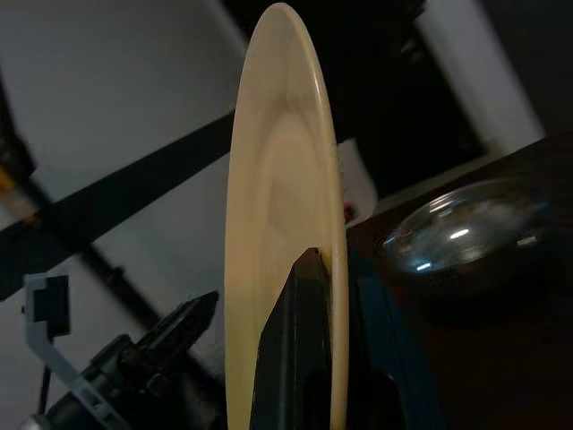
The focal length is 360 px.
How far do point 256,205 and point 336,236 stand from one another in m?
0.129

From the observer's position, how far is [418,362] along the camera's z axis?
0.066 meters

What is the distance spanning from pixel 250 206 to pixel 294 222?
0.058m

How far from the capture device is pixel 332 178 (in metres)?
0.073

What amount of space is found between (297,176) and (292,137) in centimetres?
1.6

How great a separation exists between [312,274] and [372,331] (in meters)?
0.021

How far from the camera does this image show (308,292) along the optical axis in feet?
0.260

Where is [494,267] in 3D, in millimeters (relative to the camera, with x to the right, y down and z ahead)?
(190, 54, 330)

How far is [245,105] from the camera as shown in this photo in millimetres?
183

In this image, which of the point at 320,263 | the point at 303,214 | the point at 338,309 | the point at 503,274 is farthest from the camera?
the point at 503,274

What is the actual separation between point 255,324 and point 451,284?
24.2 centimetres

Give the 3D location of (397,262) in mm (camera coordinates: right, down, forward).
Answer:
(124, 59, 404)

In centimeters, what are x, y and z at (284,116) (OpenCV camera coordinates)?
(-0.1, -3.9, 15.1)

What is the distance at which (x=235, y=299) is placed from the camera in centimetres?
21.0

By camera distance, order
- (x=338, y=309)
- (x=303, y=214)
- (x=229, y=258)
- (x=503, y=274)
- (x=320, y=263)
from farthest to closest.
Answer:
(x=503, y=274)
(x=229, y=258)
(x=303, y=214)
(x=320, y=263)
(x=338, y=309)

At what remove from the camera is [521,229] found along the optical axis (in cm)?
32.5

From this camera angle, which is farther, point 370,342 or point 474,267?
point 474,267

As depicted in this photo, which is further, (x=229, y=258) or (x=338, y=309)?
(x=229, y=258)

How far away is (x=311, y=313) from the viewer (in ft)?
0.242

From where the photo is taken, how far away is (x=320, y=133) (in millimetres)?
77

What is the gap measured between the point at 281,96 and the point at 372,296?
96 millimetres

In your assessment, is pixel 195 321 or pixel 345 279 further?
pixel 195 321

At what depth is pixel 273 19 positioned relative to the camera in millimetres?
117
